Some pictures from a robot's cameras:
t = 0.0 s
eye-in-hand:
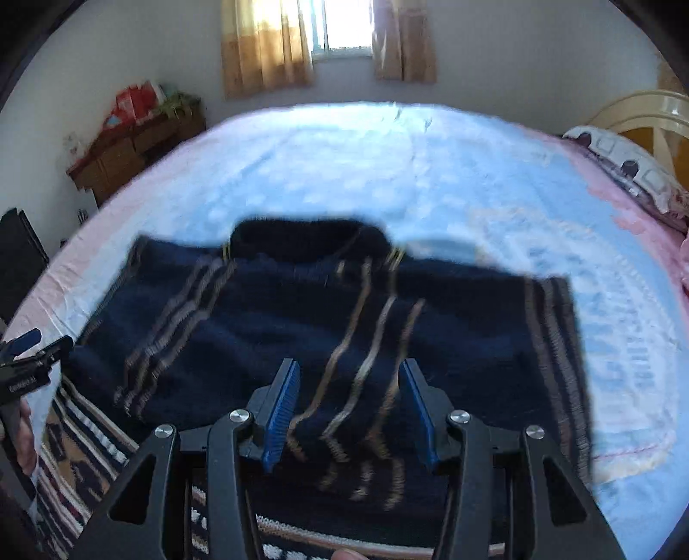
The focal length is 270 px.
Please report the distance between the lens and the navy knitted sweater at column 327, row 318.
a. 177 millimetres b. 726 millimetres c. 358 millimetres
a.
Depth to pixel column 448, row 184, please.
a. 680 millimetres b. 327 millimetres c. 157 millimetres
b.
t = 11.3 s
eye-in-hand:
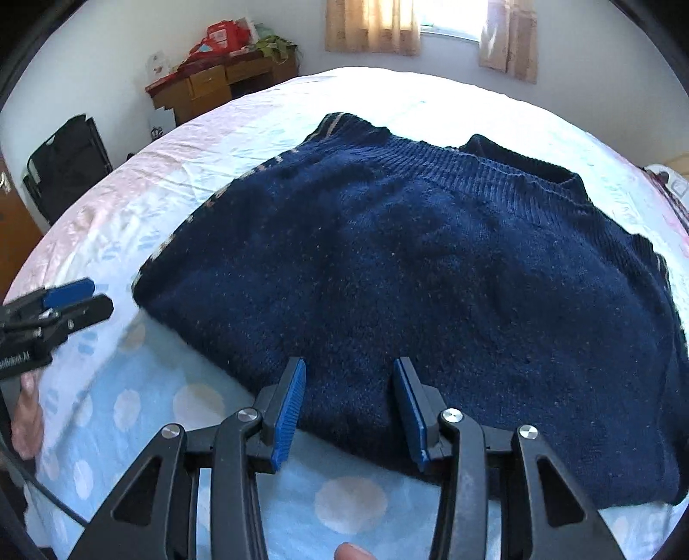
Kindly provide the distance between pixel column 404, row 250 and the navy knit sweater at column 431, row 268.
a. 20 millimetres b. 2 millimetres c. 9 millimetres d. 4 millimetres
a.
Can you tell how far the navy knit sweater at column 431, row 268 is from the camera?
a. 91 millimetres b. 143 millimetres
b.
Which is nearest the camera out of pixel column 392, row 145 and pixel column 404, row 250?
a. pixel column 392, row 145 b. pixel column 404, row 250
b.
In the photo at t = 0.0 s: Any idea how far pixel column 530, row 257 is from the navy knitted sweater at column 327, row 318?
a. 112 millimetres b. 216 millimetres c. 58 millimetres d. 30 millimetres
b.
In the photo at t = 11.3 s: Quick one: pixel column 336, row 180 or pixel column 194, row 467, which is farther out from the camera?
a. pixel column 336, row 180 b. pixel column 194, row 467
a.
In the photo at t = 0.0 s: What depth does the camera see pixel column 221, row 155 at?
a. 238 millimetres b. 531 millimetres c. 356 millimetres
b.
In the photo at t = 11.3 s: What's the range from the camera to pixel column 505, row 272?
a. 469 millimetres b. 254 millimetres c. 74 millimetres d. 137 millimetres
d.
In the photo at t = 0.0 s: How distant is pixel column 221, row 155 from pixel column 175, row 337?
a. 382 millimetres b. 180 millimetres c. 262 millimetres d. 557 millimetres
d.
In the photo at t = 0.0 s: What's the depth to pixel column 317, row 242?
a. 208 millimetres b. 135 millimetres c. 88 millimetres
a.
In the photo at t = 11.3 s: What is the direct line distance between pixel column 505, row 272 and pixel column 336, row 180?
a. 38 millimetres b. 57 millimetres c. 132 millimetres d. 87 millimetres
c.
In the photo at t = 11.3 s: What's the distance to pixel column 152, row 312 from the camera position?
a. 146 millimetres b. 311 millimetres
a.
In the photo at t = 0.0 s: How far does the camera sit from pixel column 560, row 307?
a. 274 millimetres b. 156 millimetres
b.
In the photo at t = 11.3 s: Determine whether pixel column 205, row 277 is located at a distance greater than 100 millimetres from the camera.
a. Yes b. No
a.
